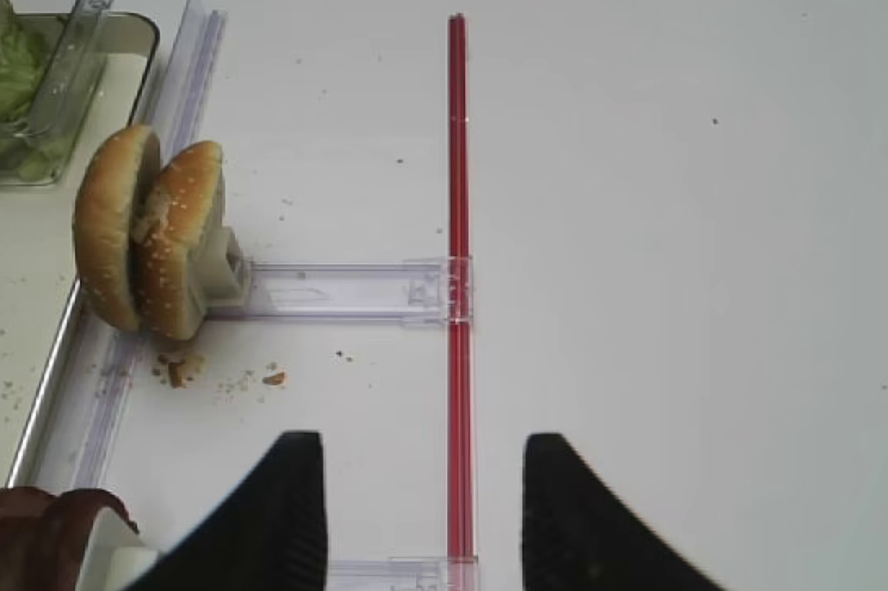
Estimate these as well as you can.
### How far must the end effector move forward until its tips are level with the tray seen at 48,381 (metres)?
The tray seen at 48,381 is 0.228 m ahead.

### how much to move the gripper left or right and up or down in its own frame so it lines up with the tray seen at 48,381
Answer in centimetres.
In the tool frame, pointing the fingers straight at the tray seen at 48,381 calls for a shift of 17.3 cm left and 10.8 cm down.

